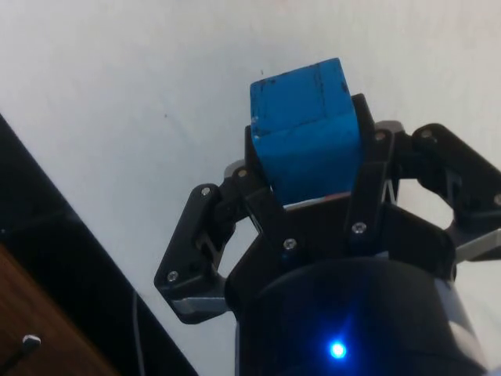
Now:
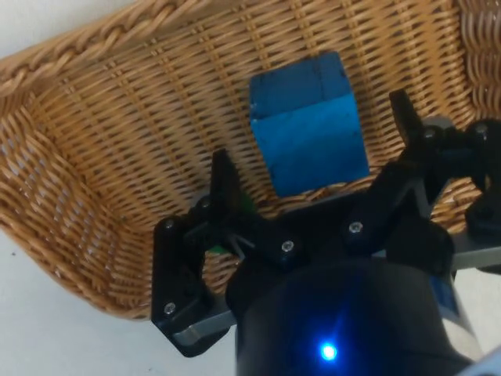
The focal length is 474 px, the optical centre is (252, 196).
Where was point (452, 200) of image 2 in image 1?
out of view
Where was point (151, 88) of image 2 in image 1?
out of view
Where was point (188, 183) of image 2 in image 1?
out of view
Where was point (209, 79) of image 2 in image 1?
out of view
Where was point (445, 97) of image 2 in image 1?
out of view
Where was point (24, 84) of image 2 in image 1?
out of view
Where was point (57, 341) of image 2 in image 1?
[82, 57]
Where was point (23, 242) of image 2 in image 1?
out of view
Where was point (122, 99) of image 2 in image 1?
out of view
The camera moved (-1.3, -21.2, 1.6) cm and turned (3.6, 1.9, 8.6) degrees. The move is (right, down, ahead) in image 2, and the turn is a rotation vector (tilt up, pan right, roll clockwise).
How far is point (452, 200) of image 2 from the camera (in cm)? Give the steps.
Same point in image 1: out of view, so can't triangulate
Depth ≈ 29.2 cm
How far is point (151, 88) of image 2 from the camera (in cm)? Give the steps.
Same point in image 1: out of view, so can't triangulate
Depth ≈ 27.1 cm
